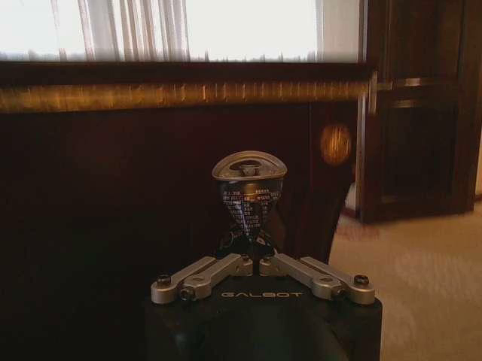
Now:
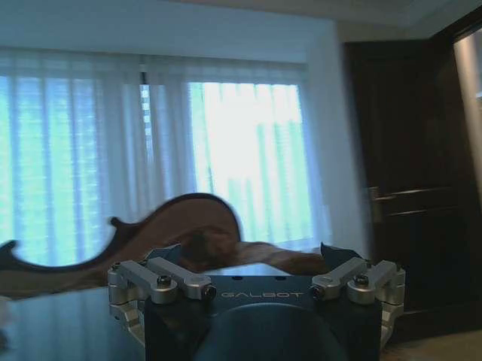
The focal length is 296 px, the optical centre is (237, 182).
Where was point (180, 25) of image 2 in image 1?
out of view
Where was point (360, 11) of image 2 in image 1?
out of view
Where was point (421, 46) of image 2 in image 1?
out of view
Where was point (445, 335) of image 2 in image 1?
[417, 221]
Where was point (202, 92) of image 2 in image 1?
out of view
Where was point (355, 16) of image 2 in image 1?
out of view
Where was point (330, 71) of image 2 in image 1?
out of view
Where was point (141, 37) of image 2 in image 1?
out of view
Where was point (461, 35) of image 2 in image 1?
out of view
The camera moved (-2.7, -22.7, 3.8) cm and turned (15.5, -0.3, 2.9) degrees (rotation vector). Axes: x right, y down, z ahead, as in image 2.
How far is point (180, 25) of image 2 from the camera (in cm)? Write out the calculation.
Match in image 1: out of view, so can't triangulate
Depth ≈ 201.6 cm
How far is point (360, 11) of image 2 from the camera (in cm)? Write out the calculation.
Match in image 1: out of view, so can't triangulate
Depth ≈ 218.4 cm
